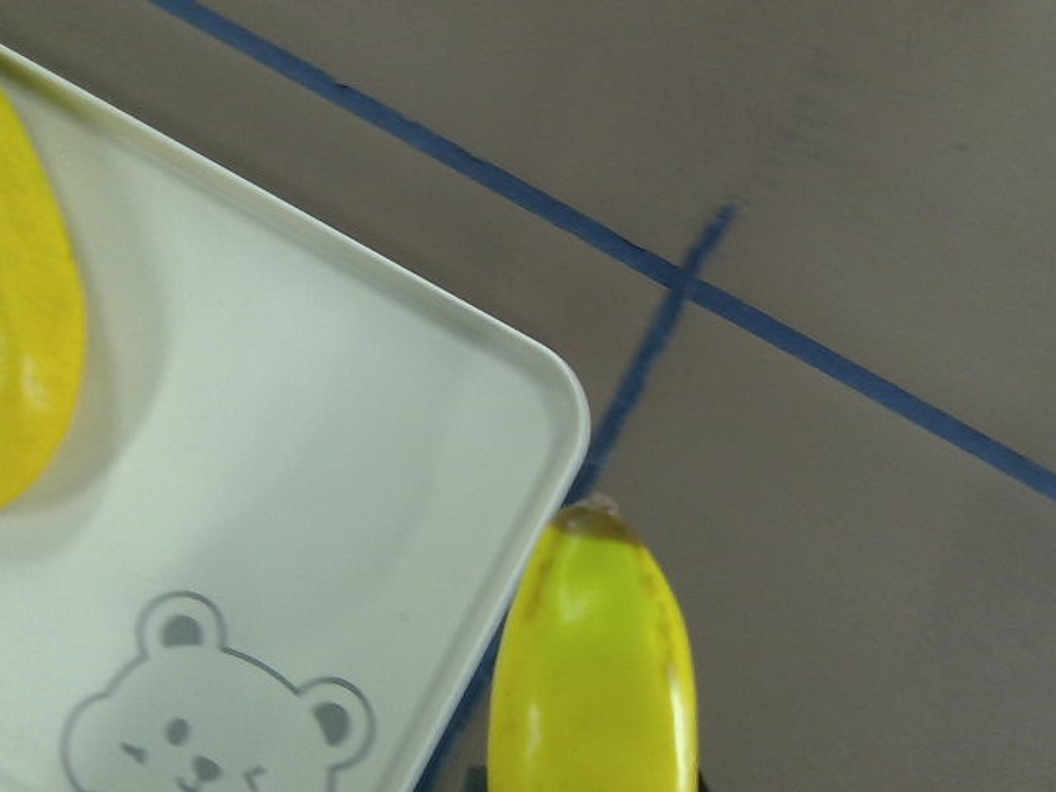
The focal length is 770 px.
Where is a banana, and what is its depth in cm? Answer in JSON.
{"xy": [591, 688], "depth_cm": 14.6}
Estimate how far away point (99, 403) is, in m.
0.321
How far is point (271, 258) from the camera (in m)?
0.324
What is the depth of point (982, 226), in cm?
31.6
